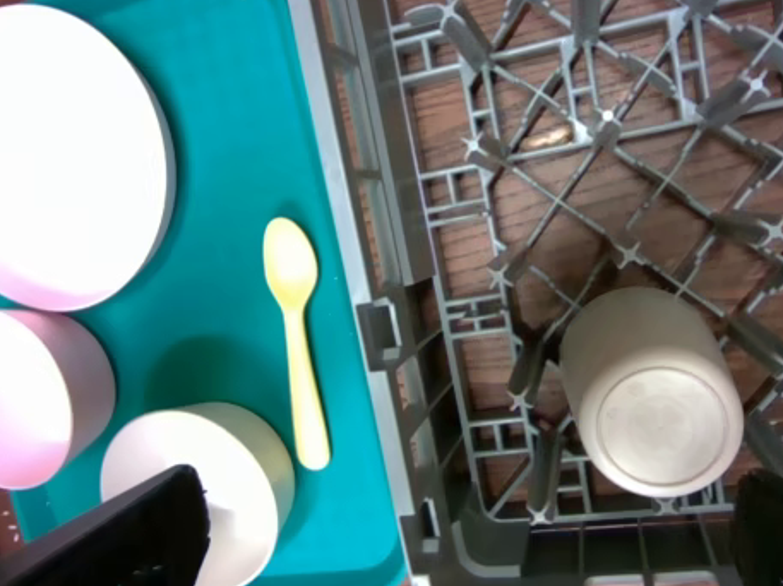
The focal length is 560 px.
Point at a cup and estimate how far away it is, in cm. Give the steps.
Position in the image: (650, 388)
Endpoints: (576, 422), (724, 363)
Size in the image = √((724 - 576)² + (422 - 363)²) = 159 px
Real size ≈ 5.6 cm
Distance = focal length · real size / size in the image = 560 · 5.6 / 159 = 19.7 cm
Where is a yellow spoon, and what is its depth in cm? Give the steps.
Position in the image: (288, 251)
Endpoints: (287, 219), (305, 467)
Size in the image = √((305 - 287)² + (467 - 219)²) = 249 px
Real size ≈ 15.7 cm
Distance = focal length · real size / size in the image = 560 · 15.7 / 249 = 35.3 cm
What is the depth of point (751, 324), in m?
0.264
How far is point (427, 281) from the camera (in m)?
0.317
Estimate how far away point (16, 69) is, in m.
0.354
